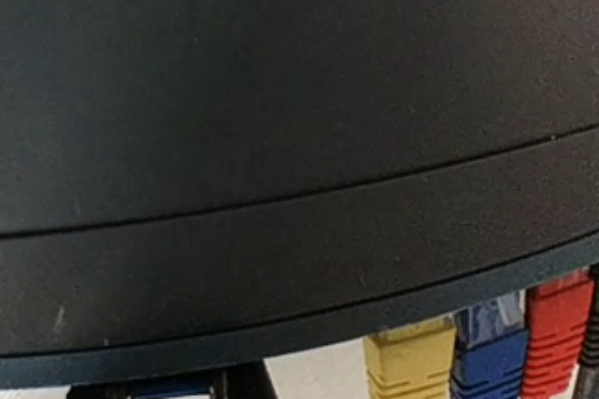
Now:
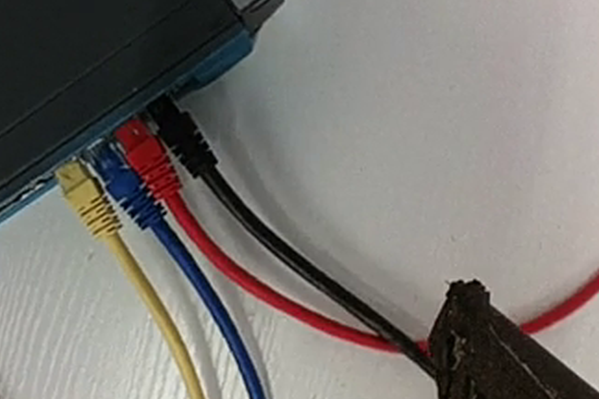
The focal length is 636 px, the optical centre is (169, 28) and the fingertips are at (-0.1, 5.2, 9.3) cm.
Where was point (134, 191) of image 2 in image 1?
[501, 375]
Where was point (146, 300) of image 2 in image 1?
out of view
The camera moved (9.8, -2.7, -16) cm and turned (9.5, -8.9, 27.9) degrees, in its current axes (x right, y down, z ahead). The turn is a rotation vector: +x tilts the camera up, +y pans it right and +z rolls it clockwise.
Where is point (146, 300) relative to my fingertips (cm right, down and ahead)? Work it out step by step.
In image 1: out of view, so can't triangulate
Depth by eye: about 23.7 cm
Right of the camera: about -0.9 cm
Down from the camera: about 10.8 cm
Offset = (right, down, depth) - fingertips = (-0.9, 10.8, 23.7) - (-0.1, 5.2, 9.3) = (-0.8, 5.6, 14.4) cm
Is that point where the fingertips would close? no
